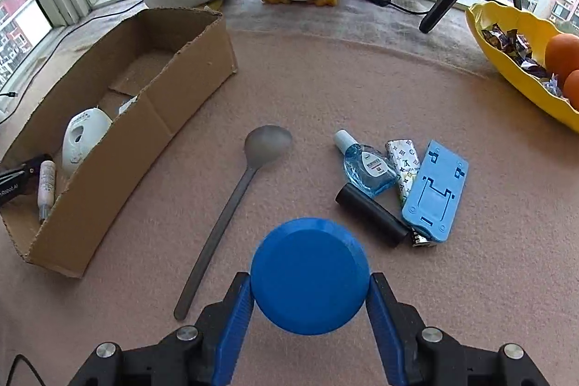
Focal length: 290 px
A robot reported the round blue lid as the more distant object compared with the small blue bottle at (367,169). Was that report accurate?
No
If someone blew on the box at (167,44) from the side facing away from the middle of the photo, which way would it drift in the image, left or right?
Right
